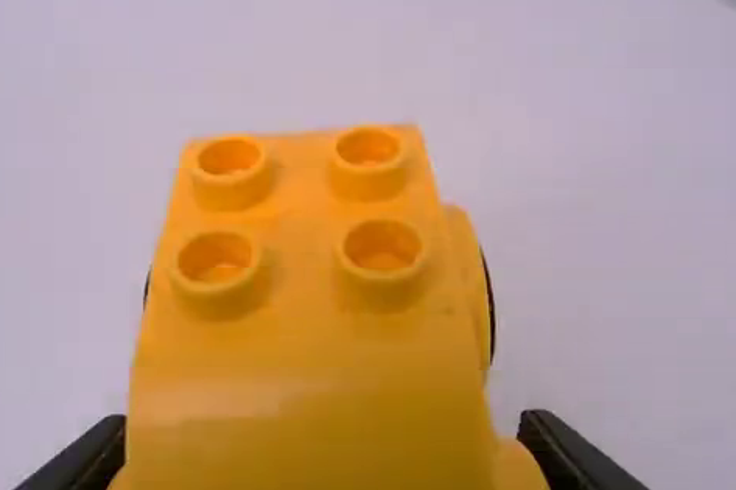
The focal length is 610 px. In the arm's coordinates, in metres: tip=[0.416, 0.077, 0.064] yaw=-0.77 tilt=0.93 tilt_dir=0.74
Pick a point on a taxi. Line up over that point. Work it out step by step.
Taxi: pixel (310, 375)
Where the gripper would land: (334, 448)
Offset right in the image ~ -0.006 m
Offset up in the image ~ 0.000 m
Image right, in the arm's axes = (cos(yaw), sin(yaw)) = (cos(-0.77), sin(-0.77)) = (0.718, -0.696)
Image up, in the arm's axes = (-sin(yaw), cos(yaw)) = (0.696, 0.718)
Move = offset right * image right + offset up * image up = -0.006 * (0.718, -0.696) + 0.000 * (0.696, 0.718) = (-0.004, 0.004) m
Target = tip + move = (0.416, 0.077) + (-0.004, 0.004) = (0.412, 0.081) m
Distance to move = sqrt((-0.004)**2 + 0.004**2) = 0.006 m
Lined up before moving (within 0.02 m)? 0.006 < 0.02, so yes
